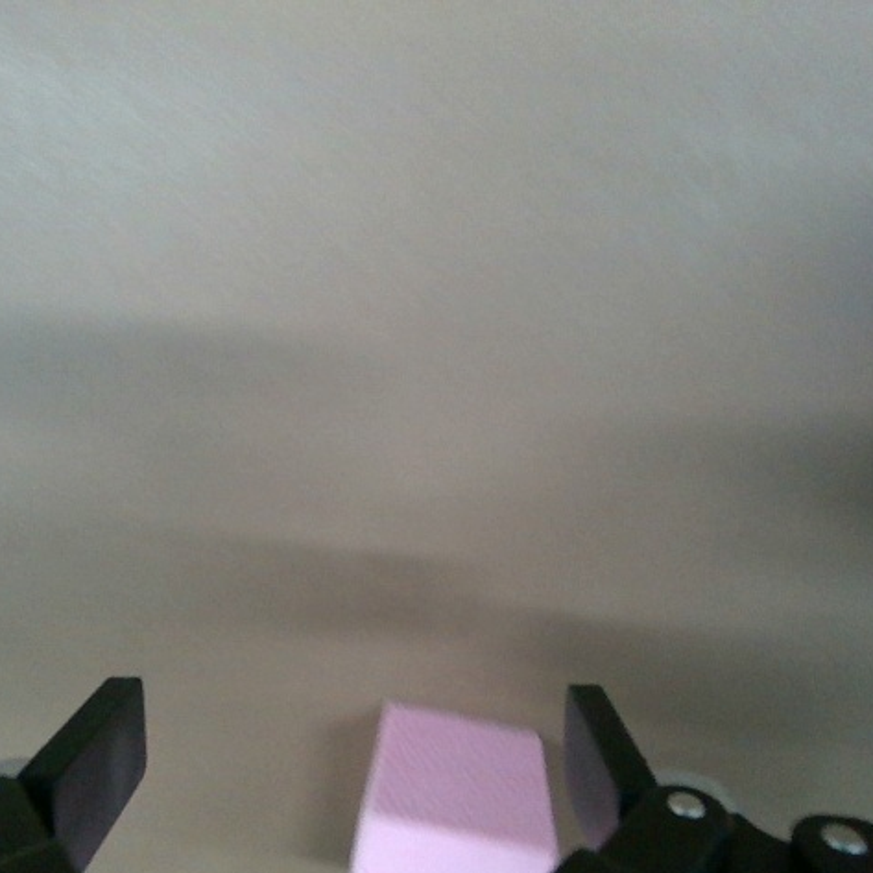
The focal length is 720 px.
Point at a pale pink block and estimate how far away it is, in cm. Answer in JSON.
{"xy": [454, 814], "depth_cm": 22.2}
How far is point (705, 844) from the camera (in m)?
0.096
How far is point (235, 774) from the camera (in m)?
0.288
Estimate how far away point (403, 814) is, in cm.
21.9
